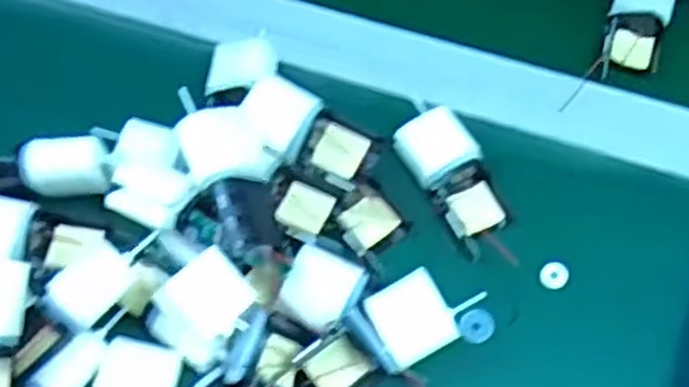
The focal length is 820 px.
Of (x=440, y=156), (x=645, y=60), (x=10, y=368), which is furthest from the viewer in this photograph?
(x=645, y=60)

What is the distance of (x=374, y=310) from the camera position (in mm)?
390

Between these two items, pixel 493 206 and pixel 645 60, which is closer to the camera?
pixel 493 206

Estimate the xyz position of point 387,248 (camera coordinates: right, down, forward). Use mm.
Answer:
(23, 30, 449)

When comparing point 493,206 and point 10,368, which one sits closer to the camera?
point 10,368

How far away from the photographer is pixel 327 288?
41.0cm

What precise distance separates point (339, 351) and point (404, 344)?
0.112 feet

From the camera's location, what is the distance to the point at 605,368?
0.424 metres

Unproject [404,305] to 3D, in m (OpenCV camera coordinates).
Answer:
(0.028, 0.053, 0.393)

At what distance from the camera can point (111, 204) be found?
40.5 cm

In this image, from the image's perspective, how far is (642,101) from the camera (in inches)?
19.77

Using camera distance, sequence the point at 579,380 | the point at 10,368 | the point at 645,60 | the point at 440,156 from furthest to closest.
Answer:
the point at 645,60 → the point at 440,156 → the point at 579,380 → the point at 10,368

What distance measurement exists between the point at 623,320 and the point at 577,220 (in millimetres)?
64

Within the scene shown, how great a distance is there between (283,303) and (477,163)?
13.8 cm

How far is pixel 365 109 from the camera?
485mm

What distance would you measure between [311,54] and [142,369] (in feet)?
0.691

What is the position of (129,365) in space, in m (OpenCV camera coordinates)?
(-0.103, 0.082, 0.395)

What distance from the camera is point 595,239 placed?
465 millimetres

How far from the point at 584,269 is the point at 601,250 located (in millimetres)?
19

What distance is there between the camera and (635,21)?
532 mm

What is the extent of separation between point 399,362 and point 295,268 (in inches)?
2.71

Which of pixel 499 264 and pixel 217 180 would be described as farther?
pixel 499 264

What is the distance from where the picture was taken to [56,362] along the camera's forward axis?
0.390 meters
